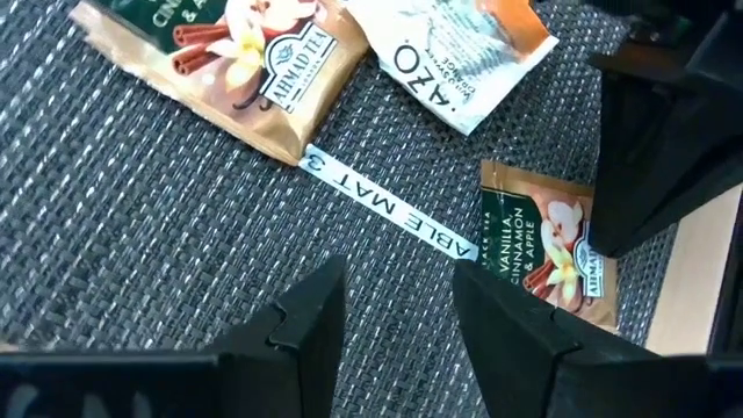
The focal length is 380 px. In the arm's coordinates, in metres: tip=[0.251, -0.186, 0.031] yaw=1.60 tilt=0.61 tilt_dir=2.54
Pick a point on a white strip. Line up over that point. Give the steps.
White strip: at (318, 163)
Where the gripper would land: (365, 274)
Offset right in the image ≈ -0.019 m
Offset up in the image ≈ 0.042 m
Image right, in the arm's axes = (cos(yaw), sin(yaw)) = (cos(1.60), sin(1.60)) = (-0.029, 1.000)
Image up, in the arm's axes = (-sin(yaw), cos(yaw)) = (-1.000, -0.029)
Move = offset right × image right + offset up × image up = -0.019 × (-0.029, 1.000) + 0.042 × (-1.000, -0.029) = (-0.041, -0.020) m
New position = tip + move = (0.251, -0.186) + (-0.041, -0.020) = (0.210, -0.206) m
Distance to move = √((-0.041)² + (-0.020)²) = 0.046 m
Lined up before the move (within 0.02 m)? 0.046 ≥ 0.02, so no
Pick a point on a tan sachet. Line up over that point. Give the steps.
Tan sachet: at (538, 254)
Where the gripper would land: (365, 274)
Offset right in the image ≈ 0.079 m
Offset up in the image ≈ 0.008 m
Image right, in the arm's axes = (cos(yaw), sin(yaw)) = (cos(1.60), sin(1.60)) = (-0.029, 1.000)
Image up, in the arm's axes = (-sin(yaw), cos(yaw)) = (-1.000, -0.029)
Move = offset right × image right + offset up × image up = 0.079 × (-0.029, 1.000) + 0.008 × (-1.000, -0.029) = (-0.010, 0.079) m
New position = tip + move = (0.251, -0.186) + (-0.010, 0.079) = (0.241, -0.107) m
Distance to move = √((-0.010)² + 0.079²) = 0.080 m
Lined up before the move (within 0.02 m)? 0.080 ≥ 0.02, so no
